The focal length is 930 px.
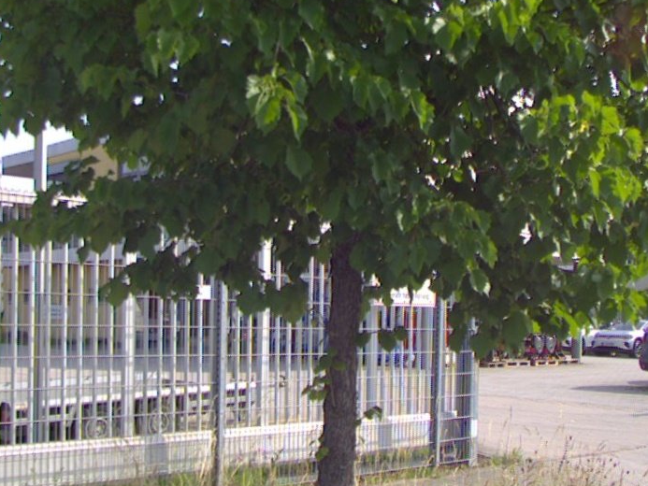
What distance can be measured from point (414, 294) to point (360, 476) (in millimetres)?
5170

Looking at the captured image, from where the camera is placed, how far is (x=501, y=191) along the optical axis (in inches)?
120

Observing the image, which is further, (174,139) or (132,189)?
(174,139)

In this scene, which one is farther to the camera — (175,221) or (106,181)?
(106,181)

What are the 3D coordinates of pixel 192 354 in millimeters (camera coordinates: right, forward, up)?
(-1018, 7018, -823)

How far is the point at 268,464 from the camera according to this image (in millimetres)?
7911

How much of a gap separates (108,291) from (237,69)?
93 cm

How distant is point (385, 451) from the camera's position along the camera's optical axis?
29.5ft

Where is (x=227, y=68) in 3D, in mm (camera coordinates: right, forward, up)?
(-280, 2688, 477)

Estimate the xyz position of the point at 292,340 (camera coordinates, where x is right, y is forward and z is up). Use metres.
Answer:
(-0.27, 7.57, -0.77)

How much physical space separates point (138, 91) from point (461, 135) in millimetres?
1017

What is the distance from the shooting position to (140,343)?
6.53 m

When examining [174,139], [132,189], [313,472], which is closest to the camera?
[132,189]

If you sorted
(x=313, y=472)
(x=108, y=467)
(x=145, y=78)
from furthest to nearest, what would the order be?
1. (x=313, y=472)
2. (x=108, y=467)
3. (x=145, y=78)

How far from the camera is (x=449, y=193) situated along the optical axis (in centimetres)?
296

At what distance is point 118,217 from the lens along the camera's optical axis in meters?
3.19

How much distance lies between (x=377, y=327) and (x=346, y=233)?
804 millimetres

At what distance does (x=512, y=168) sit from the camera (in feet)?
9.95

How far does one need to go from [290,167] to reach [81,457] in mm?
4080

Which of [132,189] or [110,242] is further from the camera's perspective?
[110,242]

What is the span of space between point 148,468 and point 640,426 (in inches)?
319

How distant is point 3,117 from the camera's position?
3589 millimetres

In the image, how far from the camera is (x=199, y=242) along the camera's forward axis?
3.17 meters
